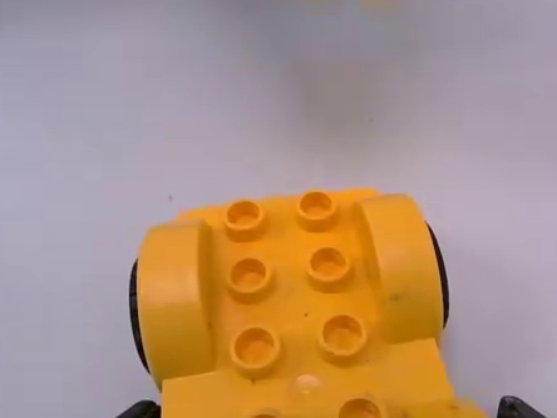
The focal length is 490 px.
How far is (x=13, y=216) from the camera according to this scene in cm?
14.8

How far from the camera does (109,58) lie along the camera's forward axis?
0.202 m

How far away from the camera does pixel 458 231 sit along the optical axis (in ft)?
0.425

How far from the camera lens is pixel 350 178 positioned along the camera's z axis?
146 millimetres

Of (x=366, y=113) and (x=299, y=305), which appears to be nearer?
(x=299, y=305)

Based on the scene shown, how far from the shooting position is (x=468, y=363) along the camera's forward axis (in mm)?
104

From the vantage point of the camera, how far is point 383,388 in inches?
3.28

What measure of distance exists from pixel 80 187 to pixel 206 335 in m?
0.085

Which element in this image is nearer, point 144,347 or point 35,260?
point 144,347

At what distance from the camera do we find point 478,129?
0.513 ft

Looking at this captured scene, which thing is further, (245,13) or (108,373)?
(245,13)

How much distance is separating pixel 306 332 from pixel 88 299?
0.207 ft

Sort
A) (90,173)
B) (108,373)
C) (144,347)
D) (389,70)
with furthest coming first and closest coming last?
(389,70) > (90,173) > (108,373) > (144,347)

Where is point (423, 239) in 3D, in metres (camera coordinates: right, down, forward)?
(0.028, 0.006, 0.092)

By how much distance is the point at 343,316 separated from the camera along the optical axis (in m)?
0.090

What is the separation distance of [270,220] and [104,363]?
0.165ft

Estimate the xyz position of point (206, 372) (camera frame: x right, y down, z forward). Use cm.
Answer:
(-1.3, 2.9, 8.8)

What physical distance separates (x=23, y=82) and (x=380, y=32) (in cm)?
13.8

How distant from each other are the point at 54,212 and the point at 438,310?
11.2 centimetres

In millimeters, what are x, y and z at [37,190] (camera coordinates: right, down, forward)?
(-72, -5, 155)

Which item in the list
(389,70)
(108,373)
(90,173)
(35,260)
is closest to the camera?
(108,373)

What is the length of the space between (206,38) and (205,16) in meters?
0.017

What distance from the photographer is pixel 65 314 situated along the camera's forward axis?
12.4cm
